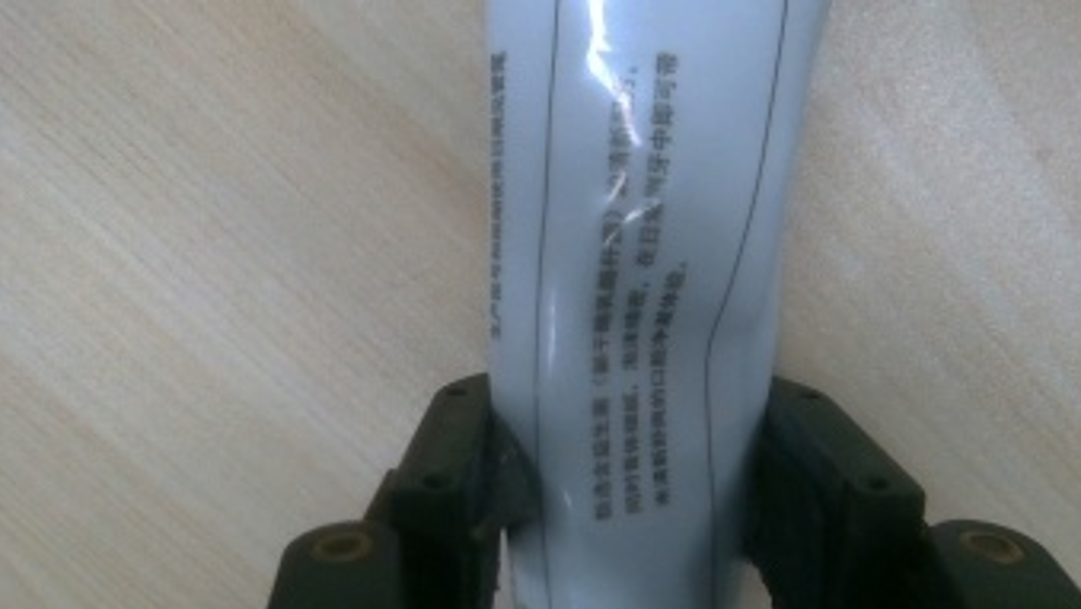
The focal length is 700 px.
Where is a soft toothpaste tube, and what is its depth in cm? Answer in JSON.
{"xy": [645, 87], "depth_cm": 6.4}
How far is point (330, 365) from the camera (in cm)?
11.4
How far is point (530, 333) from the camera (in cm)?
7.4
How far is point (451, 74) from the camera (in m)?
0.098
